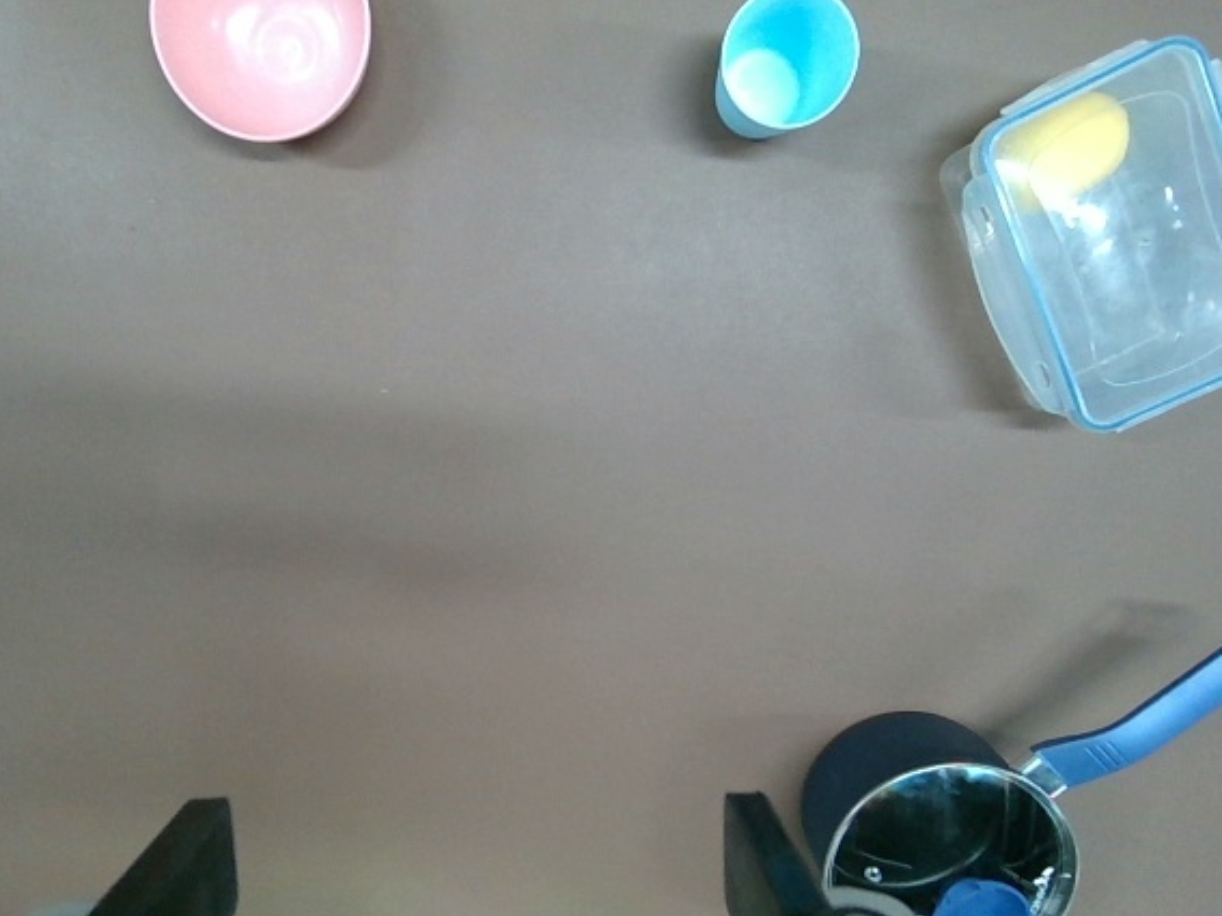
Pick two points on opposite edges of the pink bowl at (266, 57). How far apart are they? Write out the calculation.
Actual size ~ 12.9 cm
Opposite edges: (160, 61), (367, 61)
Size in the image = 367 - 160 = 207 px
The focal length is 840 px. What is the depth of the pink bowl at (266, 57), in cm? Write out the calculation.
Depth = focal length * actual size / size in the image = 840 * 12.9 / 207 = 52.3 cm
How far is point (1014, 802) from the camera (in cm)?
56.5
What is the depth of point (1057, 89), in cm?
47.6
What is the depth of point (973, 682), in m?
0.621
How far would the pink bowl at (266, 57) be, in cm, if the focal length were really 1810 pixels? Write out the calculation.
Depth = focal length * actual size / size in the image = 1810 * 12.9 / 207 = 112.8 cm
